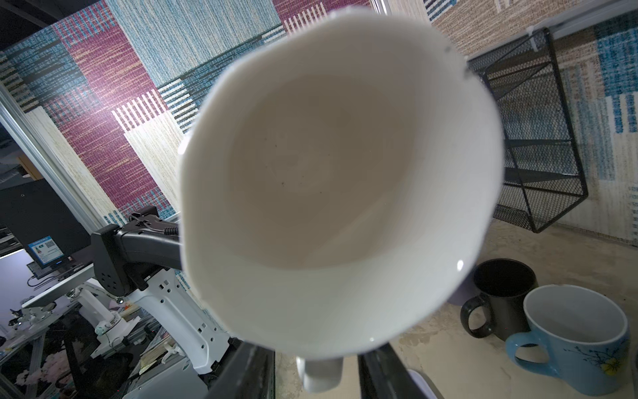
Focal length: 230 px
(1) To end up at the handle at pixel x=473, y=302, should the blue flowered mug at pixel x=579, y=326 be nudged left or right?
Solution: left
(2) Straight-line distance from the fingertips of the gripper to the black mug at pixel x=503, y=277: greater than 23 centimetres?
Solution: yes
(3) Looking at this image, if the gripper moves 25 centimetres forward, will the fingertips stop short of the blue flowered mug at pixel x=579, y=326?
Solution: no
